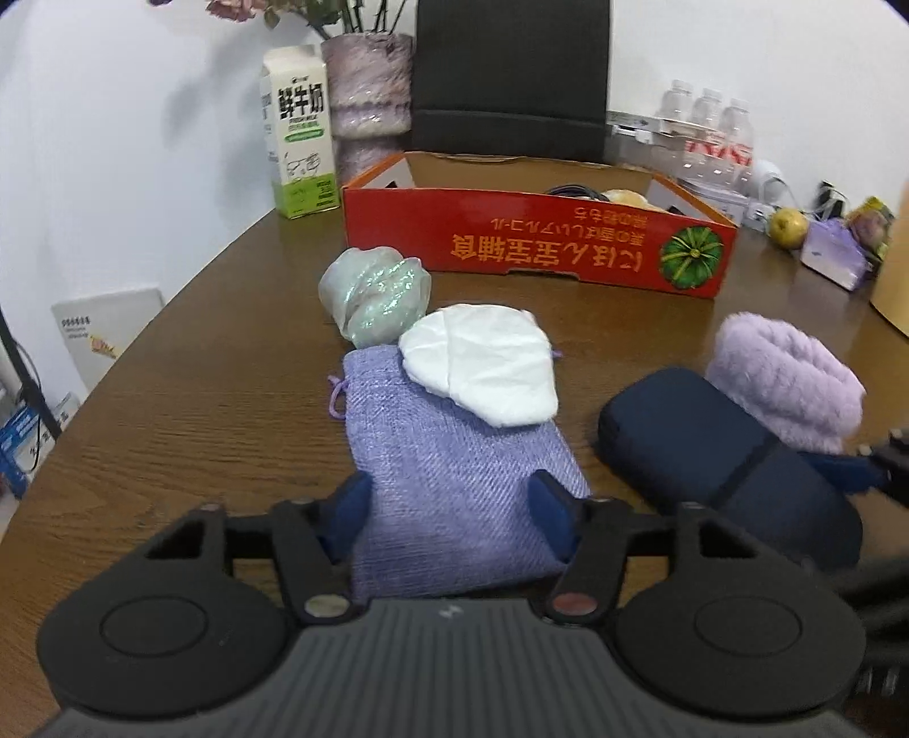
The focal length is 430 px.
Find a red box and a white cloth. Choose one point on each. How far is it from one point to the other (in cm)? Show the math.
Red box: pixel (534, 244), depth ≈ 31.3 cm
White cloth: pixel (483, 364), depth ≈ 19.3 cm
Gap across the image ≈ 10.9 cm
Depth gap = 31.3 − 19.3 = 12.0 cm
Distance = √(gap across the image² + depth gap²) = √(10.9² + 12.0²) = 16.2 cm
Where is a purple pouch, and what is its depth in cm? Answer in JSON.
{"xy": [455, 455], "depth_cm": 17.4}
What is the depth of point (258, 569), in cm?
13.3
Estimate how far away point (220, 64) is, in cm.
47.1
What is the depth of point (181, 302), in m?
0.313
